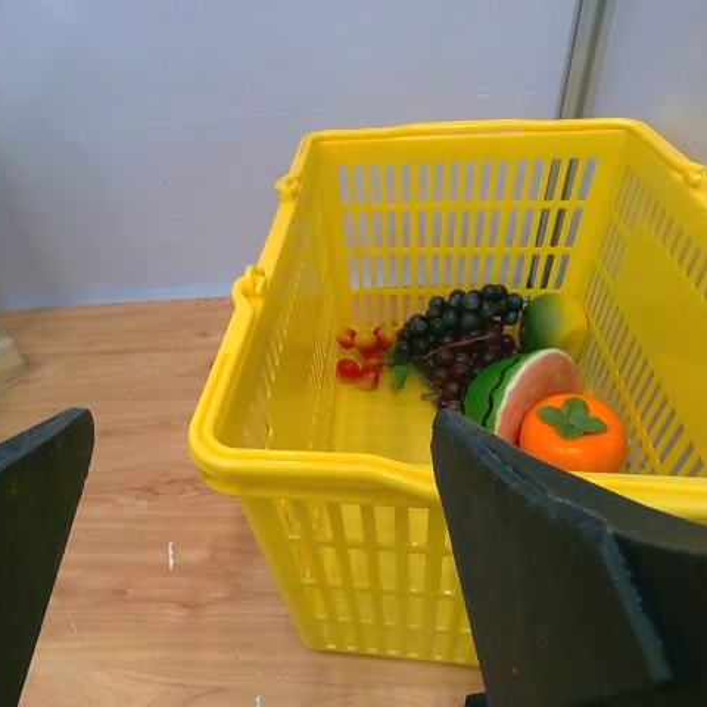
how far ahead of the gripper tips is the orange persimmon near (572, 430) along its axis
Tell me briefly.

About 169 millimeters along the axis.

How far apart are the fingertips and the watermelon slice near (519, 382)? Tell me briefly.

About 409 millimeters straight-line.

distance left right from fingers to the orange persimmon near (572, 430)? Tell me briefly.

Looks like 241 millimeters to the right.

